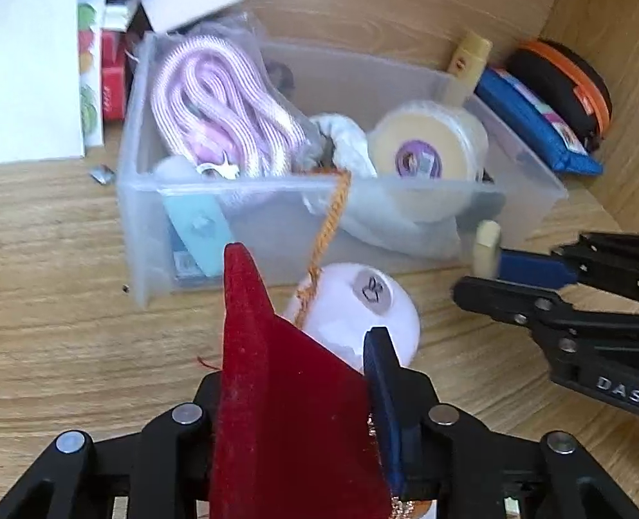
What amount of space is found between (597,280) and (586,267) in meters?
0.01

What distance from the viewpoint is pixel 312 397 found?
0.09 m

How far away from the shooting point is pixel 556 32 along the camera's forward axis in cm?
40.6

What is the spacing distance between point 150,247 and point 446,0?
424 millimetres

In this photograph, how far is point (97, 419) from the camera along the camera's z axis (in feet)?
0.45

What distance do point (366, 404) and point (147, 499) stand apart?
0.06m

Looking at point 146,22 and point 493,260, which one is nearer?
point 493,260

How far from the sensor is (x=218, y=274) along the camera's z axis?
18.5 centimetres

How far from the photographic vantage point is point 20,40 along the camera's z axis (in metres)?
0.15

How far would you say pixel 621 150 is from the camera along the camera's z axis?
0.37 metres

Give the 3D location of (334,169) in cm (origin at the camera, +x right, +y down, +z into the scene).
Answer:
(0.8, -4.9, 21.2)

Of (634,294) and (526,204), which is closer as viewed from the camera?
(634,294)

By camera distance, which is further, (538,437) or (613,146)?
(613,146)

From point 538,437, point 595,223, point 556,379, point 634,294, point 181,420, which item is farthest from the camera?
point 595,223

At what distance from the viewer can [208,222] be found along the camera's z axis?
15.0cm

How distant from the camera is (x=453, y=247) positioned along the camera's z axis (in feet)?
0.76

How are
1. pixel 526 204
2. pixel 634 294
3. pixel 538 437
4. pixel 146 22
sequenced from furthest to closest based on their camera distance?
pixel 146 22, pixel 526 204, pixel 538 437, pixel 634 294

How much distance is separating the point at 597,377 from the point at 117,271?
223 millimetres

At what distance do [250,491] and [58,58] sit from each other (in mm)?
245

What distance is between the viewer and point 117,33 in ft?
0.67

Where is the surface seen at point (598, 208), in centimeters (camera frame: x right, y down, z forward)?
(34.6, -5.9, 40.0)

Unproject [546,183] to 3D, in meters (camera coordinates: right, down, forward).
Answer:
(0.155, -0.050, 0.235)

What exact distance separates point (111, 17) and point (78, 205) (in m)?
0.12
